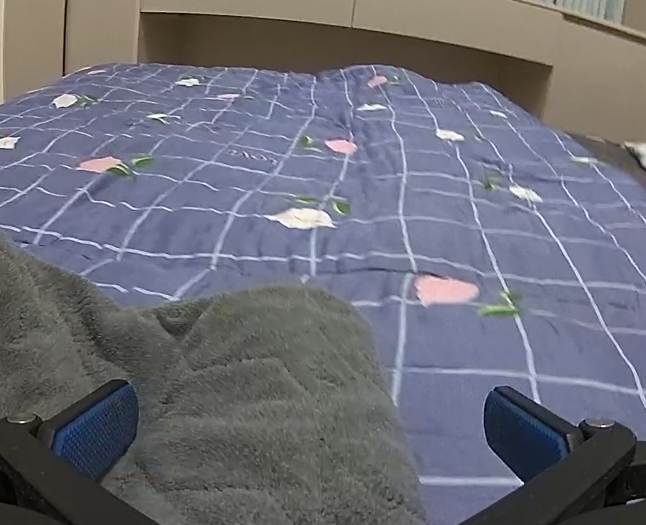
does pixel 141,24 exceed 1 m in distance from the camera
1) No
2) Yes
2)
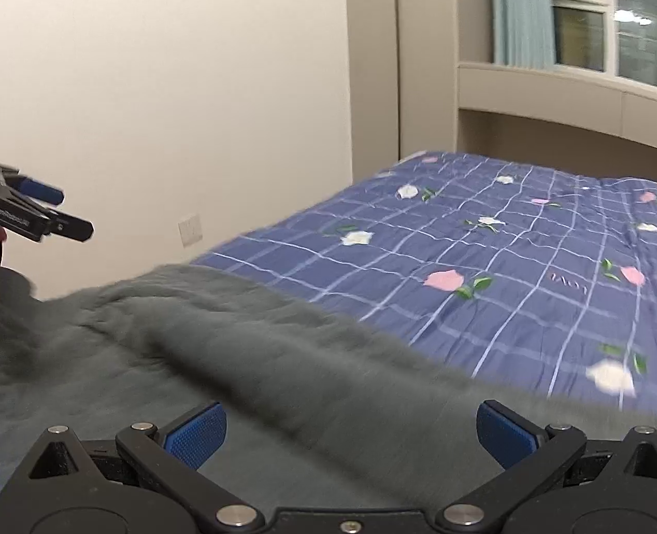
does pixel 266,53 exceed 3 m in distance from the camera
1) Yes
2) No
2)
